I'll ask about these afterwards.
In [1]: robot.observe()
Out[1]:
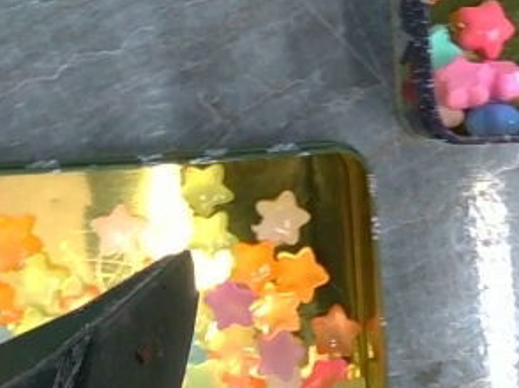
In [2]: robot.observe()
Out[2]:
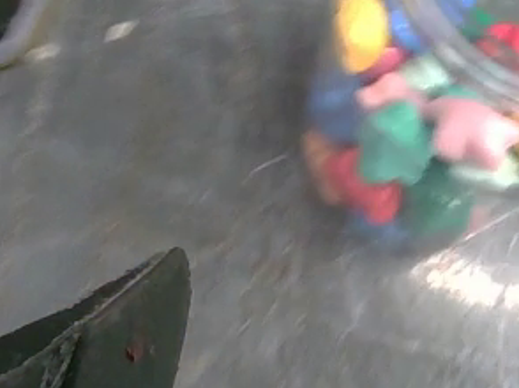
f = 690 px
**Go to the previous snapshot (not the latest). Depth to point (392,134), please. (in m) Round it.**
0.29 m

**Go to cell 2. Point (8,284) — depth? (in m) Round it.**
0.22 m

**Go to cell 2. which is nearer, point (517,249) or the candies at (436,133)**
The candies at (436,133)

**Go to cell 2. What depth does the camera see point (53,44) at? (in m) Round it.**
0.23 m

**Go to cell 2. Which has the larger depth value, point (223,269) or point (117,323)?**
Point (223,269)

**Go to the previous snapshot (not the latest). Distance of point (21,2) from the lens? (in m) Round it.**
0.29 m

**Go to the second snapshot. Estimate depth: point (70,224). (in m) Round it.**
0.22 m

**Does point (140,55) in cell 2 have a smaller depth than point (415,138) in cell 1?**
Yes

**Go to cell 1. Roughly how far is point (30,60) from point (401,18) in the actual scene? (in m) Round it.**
0.15 m

